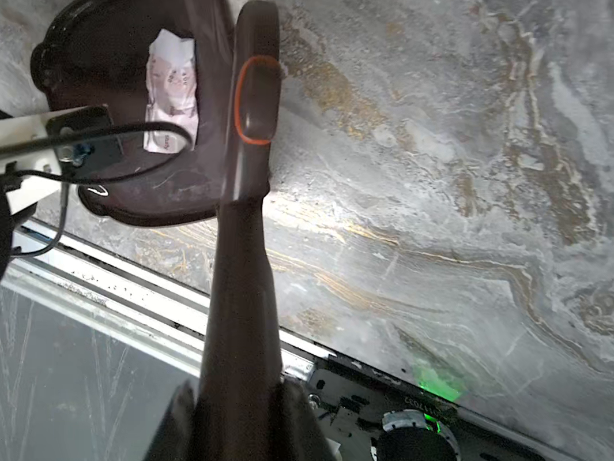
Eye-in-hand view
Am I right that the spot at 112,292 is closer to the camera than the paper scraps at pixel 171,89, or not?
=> no
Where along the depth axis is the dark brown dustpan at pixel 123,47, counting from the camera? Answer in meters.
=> Roughly 0.249 meters from the viewpoint.
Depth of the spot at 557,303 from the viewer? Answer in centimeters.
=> About 31.9 centimeters.
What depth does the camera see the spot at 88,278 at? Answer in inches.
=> It's about 14.1 inches away.
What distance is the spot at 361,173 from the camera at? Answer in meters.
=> Somewhere near 0.292 meters.
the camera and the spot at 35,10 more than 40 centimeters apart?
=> no
